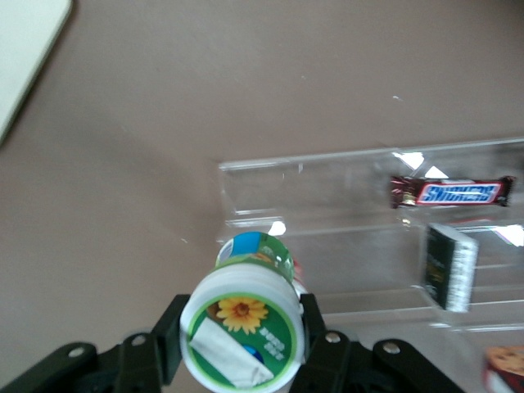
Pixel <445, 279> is 13.9 cm above the table.
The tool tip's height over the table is 28.8 cm.
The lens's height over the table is 43.1 cm.
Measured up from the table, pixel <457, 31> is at 0.0 cm.
